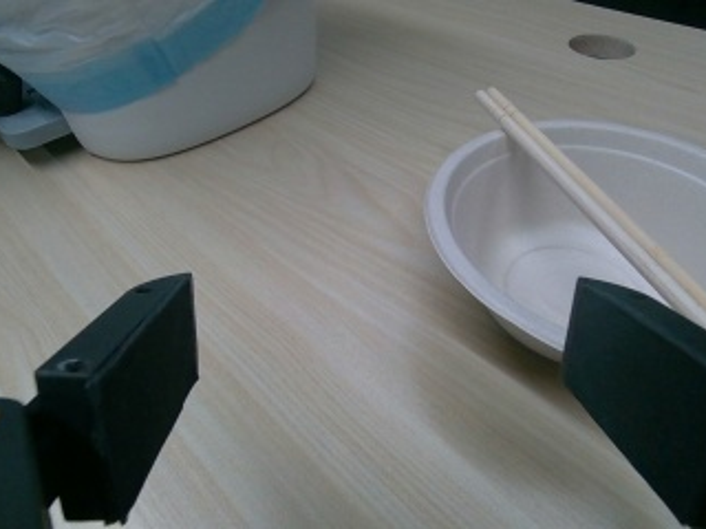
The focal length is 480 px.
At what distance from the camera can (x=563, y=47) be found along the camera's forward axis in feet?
1.268

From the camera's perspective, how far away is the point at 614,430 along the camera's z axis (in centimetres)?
8.7

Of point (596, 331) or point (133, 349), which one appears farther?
point (596, 331)

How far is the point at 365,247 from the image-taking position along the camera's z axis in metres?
0.229

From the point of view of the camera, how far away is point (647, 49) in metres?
0.381

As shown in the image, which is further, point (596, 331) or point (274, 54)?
point (274, 54)

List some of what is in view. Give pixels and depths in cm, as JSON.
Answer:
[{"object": "white disposable bowl", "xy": [528, 221], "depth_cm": 22.8}]

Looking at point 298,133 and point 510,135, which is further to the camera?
point 298,133

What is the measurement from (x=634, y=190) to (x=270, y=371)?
0.176 metres

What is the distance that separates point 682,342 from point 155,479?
15.2 cm

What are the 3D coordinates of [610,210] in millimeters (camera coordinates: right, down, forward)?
(89, -19, 169)

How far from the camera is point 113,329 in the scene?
7.3 centimetres

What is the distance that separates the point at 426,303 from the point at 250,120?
17.7cm

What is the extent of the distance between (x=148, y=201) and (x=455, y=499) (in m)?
0.208

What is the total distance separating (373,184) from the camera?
0.264 meters

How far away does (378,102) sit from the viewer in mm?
328

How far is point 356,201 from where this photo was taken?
0.254 meters

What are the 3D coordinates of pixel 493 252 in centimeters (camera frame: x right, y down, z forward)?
(6.3, -0.6, 21.9)
